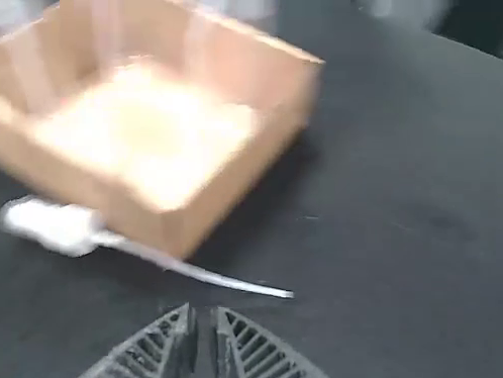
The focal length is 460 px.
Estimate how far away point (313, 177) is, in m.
0.278
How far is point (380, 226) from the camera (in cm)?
26.2
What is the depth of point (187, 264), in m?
0.242
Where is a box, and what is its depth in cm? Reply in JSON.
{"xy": [157, 132], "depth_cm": 29.7}
